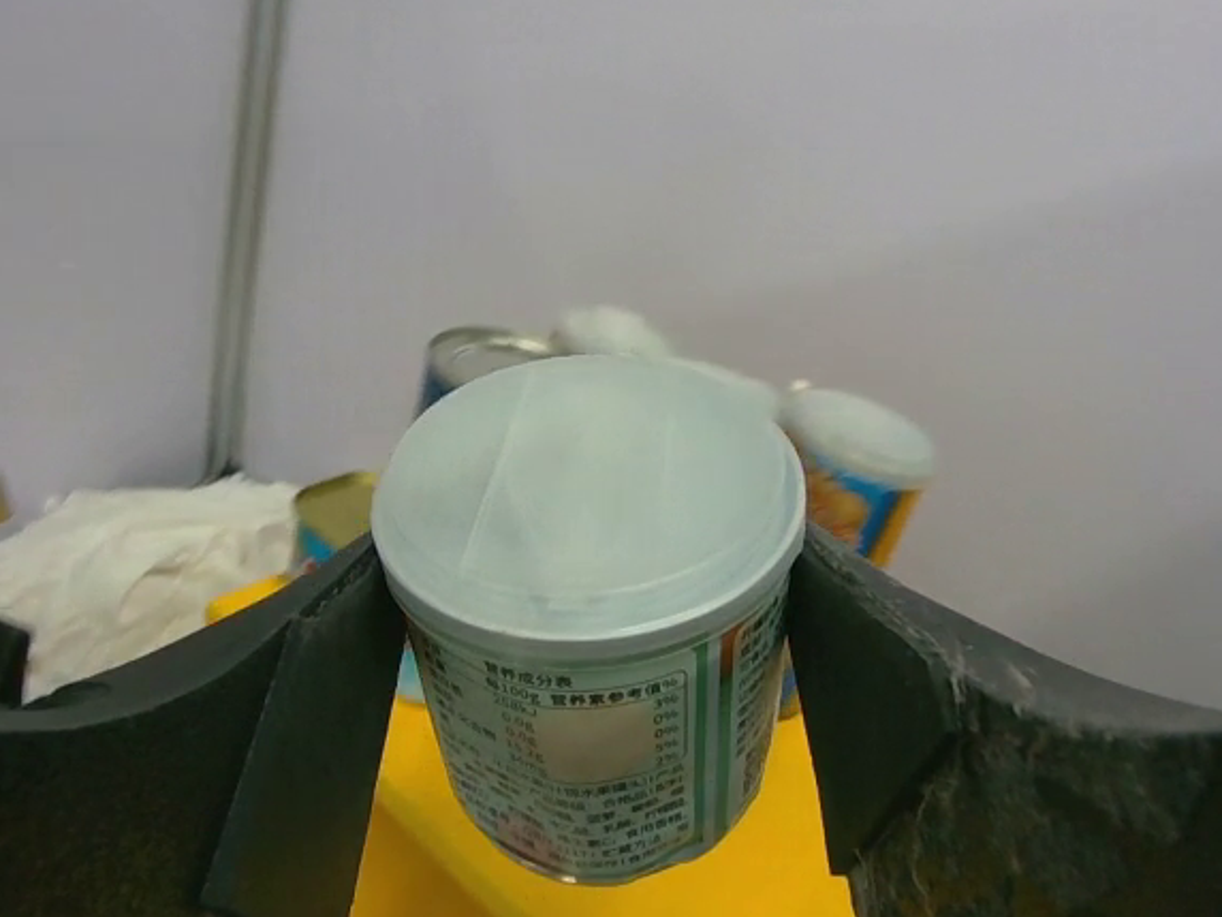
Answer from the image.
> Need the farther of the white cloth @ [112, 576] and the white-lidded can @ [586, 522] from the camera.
the white cloth
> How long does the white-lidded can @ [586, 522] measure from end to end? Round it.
9 cm
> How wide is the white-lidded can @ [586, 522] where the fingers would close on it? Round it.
6 cm
